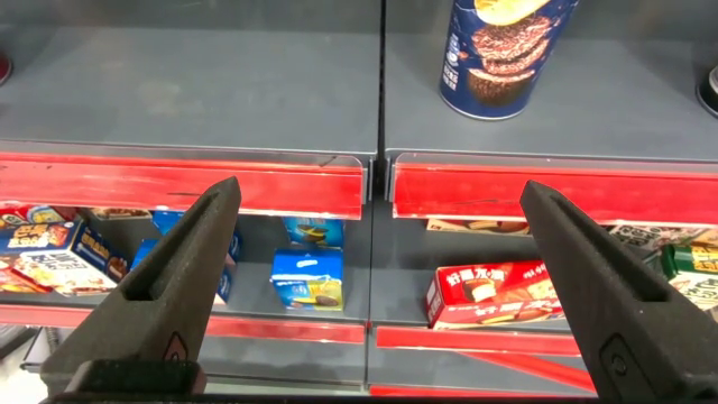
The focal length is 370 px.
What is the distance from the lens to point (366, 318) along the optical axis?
59.0cm

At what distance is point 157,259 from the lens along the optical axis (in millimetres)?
86

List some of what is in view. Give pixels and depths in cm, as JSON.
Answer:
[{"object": "blue tin", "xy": [500, 56], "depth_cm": 22.4}]

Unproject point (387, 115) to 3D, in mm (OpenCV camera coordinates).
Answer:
(23, -64, 272)

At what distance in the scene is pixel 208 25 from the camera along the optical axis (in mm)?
336

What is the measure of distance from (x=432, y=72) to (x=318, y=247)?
0.400 meters

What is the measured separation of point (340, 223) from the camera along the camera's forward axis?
1.944 feet

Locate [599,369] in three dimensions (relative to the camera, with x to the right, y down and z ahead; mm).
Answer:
(57, 40, 85)

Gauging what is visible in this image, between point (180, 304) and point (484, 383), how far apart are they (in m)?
0.758

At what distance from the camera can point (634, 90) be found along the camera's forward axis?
28.1 centimetres

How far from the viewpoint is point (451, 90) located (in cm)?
26.2

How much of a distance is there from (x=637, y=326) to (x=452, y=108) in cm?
22.1

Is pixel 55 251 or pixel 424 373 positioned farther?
pixel 424 373

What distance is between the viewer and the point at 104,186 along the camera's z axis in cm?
26.7

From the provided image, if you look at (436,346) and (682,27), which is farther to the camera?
(436,346)

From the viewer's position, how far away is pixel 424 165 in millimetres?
251

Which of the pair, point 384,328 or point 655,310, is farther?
point 384,328

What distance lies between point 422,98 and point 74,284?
63.1cm
